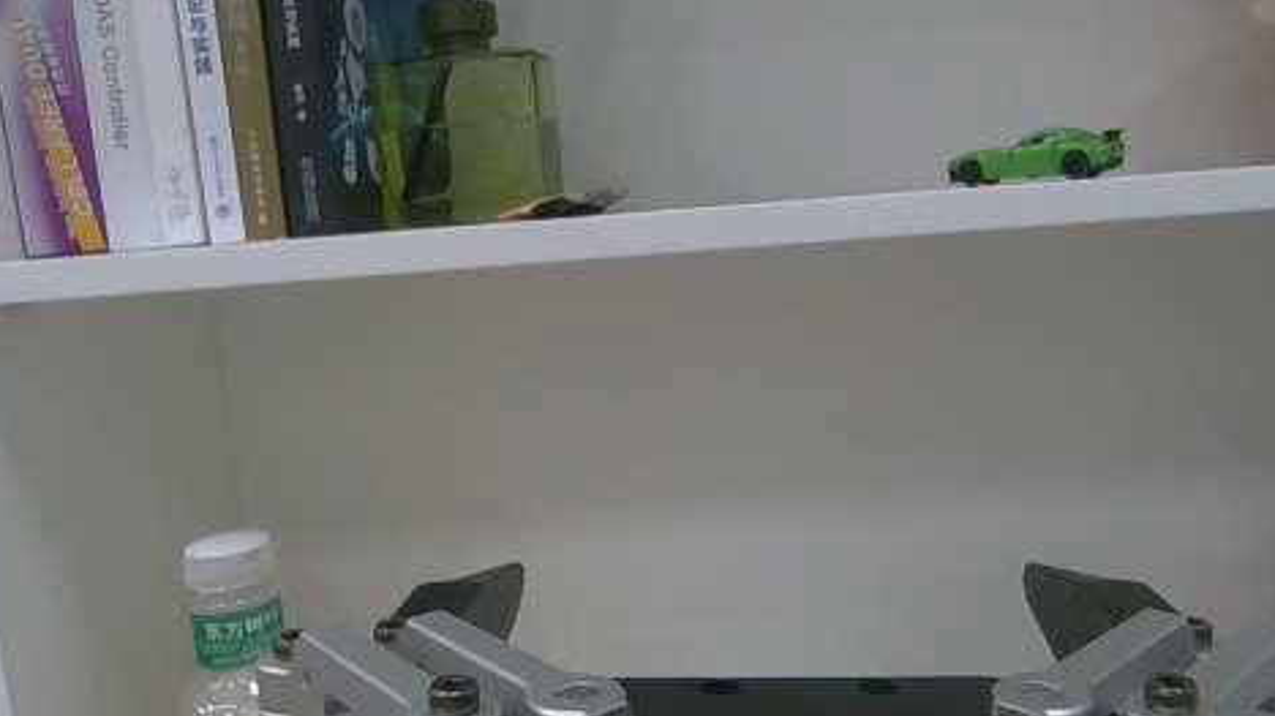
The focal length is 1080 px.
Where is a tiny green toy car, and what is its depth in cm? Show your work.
Pixel: (1058, 153)
Edges: (953, 162), (1127, 149)
Apparent size = sqrt((1127 - 953)^2 + (162 - 149)^2) = 174 px
Actual size ≈ 7.9 cm
Depth = focal length * actual size / apparent size = 1080 * 7.9 / 174 = 49.0 cm
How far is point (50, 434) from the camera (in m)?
0.54
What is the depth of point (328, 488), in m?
0.72
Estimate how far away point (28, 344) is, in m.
0.52
